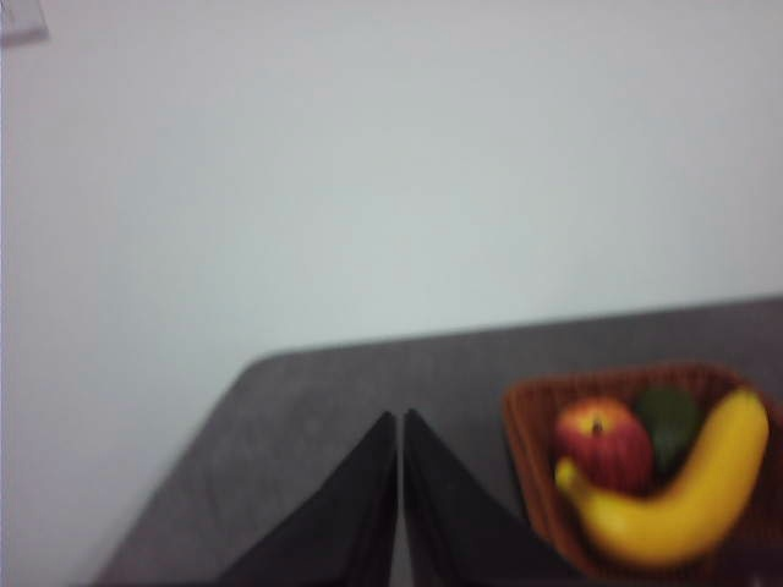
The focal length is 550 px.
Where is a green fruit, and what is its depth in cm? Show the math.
Location: (671, 422)
Edge pixels: (659, 387), (684, 460)
Apparent size = sqrt((684 - 659)**2 + (460 - 387)**2) = 77 px
Physical size ~ 5.9 cm
Distance = focal length * physical size / apparent size = 550 * 5.9 / 77 = 42.1 cm
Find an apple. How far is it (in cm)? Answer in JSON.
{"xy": [602, 442], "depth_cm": 37.6}
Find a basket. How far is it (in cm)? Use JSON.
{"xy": [525, 451], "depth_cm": 39.8}
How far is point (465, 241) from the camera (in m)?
0.723
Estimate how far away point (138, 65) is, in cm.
65.2
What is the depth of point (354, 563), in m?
0.074
